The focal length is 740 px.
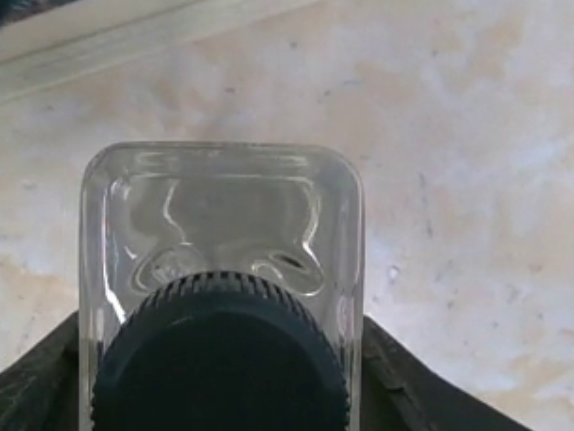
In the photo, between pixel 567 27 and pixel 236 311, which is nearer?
pixel 236 311

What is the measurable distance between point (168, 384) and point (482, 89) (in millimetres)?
212

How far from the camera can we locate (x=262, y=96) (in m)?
0.273

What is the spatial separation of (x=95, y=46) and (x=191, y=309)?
185mm

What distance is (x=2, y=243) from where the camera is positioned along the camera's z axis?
0.872 ft

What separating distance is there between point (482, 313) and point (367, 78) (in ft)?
0.327

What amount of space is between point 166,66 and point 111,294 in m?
0.160

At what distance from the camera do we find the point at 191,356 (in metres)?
0.103

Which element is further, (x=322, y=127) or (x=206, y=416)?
(x=322, y=127)

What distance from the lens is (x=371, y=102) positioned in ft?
0.911

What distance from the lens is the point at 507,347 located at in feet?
0.944

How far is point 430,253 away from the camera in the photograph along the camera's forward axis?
28.3 centimetres

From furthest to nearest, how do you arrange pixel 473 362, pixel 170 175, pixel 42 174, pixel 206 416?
pixel 473 362
pixel 42 174
pixel 170 175
pixel 206 416

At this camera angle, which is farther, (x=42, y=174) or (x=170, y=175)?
(x=42, y=174)

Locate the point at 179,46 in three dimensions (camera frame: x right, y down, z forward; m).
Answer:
(-0.040, -0.062, 0.269)

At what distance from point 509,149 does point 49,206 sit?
17.3 cm

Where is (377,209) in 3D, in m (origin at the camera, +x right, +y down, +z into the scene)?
(0.033, -0.002, 0.280)

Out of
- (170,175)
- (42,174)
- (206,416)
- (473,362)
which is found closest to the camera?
(206,416)

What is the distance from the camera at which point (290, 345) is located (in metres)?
0.105

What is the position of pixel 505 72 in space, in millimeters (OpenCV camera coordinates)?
(82, -54, 282)

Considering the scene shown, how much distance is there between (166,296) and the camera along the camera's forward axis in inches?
4.20

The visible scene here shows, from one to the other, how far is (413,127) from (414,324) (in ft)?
0.245

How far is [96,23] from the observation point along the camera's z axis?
261mm
